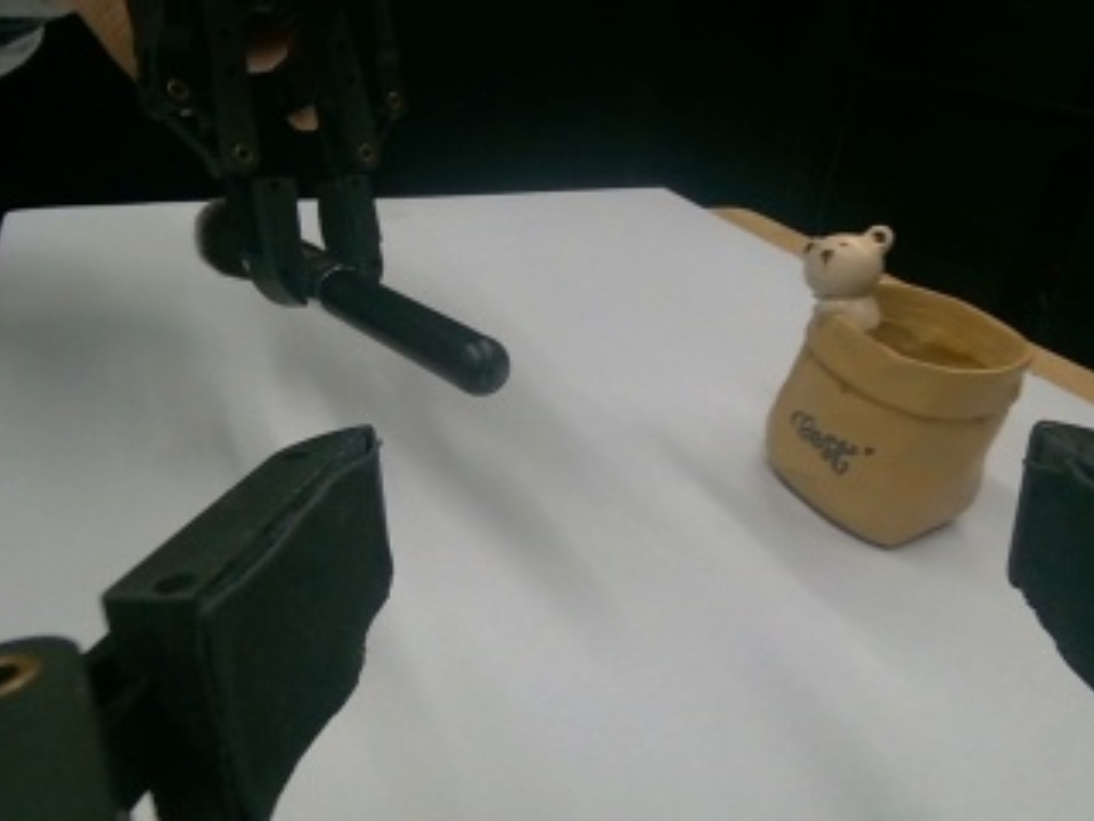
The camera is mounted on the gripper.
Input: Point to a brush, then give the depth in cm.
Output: column 415, row 336, 21 centimetres
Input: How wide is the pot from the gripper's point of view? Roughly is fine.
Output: 7 centimetres.
